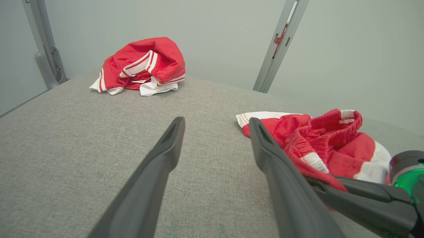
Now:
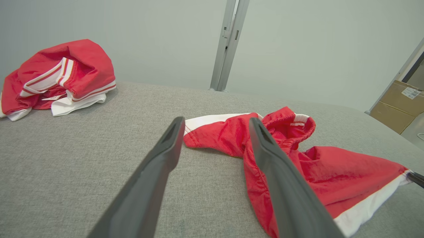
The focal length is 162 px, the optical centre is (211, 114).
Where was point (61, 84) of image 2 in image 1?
[149, 71]
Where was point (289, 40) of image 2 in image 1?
[342, 51]
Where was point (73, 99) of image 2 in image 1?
[158, 84]
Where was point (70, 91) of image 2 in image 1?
[155, 77]
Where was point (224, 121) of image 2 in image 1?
[278, 118]
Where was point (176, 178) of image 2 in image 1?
[239, 157]
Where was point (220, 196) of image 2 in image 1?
hidden
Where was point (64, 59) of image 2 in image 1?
[150, 51]
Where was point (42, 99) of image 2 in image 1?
[132, 81]
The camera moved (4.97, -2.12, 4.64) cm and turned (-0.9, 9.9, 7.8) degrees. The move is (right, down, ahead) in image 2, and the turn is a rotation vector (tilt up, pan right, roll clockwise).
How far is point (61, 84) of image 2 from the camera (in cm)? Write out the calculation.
In image 1: (149, 71)
Lens distortion: too large to triangulate
Depth ≈ 24.6 cm
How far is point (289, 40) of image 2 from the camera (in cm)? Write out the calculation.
In image 1: (342, 51)
Lens distortion: small
With the camera's turn undone = (342, 51) rotated by (0.9, -9.9, -7.8) degrees = (293, 41)
Disparity in x = 293 - 289 = 4 px, too small to triangulate
Depth ≈ 67.6 cm
